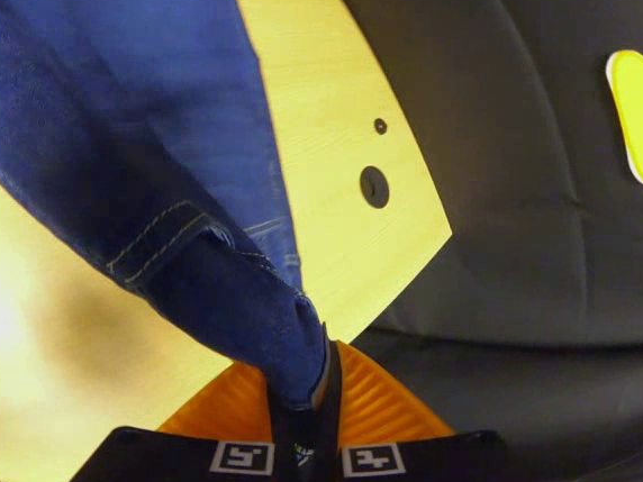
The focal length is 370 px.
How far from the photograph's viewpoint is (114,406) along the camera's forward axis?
0.205 meters

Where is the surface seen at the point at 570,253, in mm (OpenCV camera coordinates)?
(320, 29, 384)

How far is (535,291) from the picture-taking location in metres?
0.463

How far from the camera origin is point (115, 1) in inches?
7.71

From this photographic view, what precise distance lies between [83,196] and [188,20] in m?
0.233

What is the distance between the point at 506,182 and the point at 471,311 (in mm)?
287

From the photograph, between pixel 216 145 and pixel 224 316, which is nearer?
pixel 224 316

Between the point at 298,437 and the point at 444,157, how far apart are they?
44.1cm

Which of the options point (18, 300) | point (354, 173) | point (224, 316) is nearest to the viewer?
point (224, 316)

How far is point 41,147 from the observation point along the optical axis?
0.424ft

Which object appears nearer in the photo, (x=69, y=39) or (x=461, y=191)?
(x=69, y=39)

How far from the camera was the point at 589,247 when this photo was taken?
1.161 ft

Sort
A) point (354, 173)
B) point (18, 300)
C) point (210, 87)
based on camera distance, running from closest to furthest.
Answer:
point (18, 300)
point (210, 87)
point (354, 173)

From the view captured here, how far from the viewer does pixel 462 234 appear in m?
0.503

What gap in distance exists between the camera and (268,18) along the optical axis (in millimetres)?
326

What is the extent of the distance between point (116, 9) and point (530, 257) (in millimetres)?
568

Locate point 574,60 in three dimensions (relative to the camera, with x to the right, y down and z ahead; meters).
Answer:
(0.246, -0.178, 0.234)

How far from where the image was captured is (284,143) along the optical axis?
0.335m

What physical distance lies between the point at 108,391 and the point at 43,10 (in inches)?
12.75

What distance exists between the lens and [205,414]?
8.4 cm

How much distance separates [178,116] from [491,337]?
0.618 meters

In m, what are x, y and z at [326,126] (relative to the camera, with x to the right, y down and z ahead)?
(0.007, -0.142, 0.375)

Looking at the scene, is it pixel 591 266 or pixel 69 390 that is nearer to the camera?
pixel 69 390
